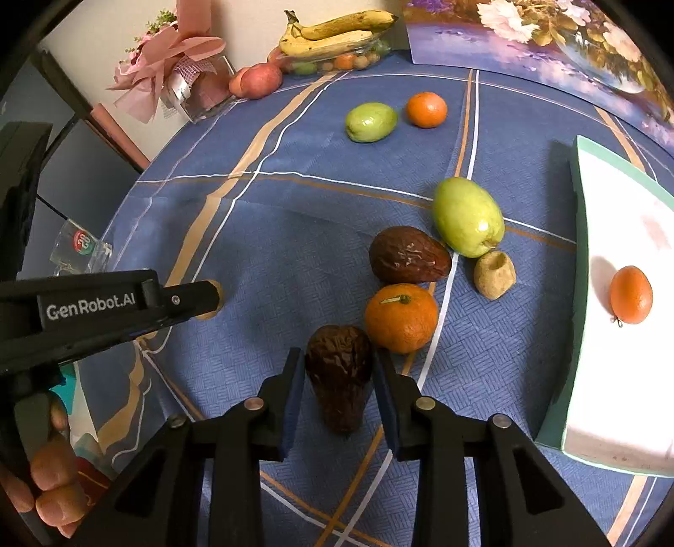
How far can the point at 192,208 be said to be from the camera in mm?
256

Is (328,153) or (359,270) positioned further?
(328,153)

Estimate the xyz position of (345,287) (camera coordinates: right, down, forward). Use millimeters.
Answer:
(6, -1, 158)

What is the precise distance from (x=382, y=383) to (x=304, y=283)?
0.304 ft

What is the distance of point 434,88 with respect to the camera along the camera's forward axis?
8.56 inches

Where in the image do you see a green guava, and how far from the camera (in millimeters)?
(468, 222), 117 millimeters

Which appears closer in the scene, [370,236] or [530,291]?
[530,291]

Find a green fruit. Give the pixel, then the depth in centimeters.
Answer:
(371,122), 18.5 centimeters

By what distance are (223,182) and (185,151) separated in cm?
22.3

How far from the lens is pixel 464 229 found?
4.69 inches

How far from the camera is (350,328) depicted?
12.2 centimetres

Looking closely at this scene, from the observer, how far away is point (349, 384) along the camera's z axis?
11.1 centimetres

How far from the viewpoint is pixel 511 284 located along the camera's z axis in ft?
0.37

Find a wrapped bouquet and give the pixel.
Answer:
(181, 75)

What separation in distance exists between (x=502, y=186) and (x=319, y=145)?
0.17 m

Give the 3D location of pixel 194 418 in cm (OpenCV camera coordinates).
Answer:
(-10.4, 9.6, 15.2)

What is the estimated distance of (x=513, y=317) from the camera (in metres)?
0.12

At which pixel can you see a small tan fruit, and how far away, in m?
(494, 274), 0.113 m

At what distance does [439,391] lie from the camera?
11.7cm

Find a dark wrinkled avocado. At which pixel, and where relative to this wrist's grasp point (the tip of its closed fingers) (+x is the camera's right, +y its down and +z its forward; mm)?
(339, 370), offset (0, 0, -19)

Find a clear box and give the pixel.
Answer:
[327,65]

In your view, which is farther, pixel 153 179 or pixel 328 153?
pixel 153 179

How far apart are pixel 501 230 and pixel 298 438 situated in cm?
16.0
